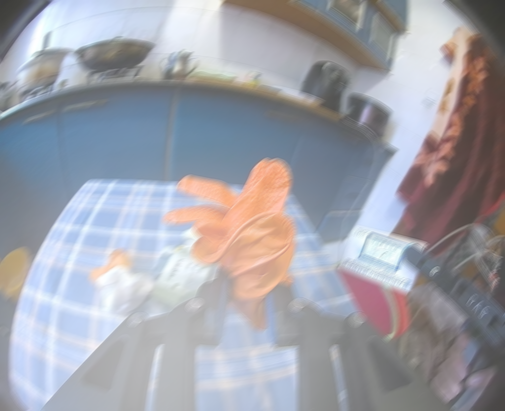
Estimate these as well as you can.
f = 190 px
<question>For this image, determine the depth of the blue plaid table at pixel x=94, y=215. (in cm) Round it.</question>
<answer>29</answer>
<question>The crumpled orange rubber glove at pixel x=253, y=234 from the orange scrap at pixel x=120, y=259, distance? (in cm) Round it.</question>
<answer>22</answer>
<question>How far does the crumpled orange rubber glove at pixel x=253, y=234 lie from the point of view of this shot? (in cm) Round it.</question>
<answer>9</answer>
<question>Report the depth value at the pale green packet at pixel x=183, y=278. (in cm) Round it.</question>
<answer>23</answer>
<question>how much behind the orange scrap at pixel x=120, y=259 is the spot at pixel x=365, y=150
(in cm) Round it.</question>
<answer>65</answer>
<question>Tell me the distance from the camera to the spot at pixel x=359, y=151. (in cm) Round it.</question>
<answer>86</answer>
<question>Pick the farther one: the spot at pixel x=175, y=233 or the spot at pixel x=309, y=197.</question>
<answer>spot at pixel x=309, y=197</answer>
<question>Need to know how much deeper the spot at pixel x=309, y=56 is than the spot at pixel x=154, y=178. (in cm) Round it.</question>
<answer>30</answer>
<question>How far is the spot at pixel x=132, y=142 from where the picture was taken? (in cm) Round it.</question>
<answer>48</answer>
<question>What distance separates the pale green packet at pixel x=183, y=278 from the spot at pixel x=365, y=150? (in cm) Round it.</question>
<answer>105</answer>
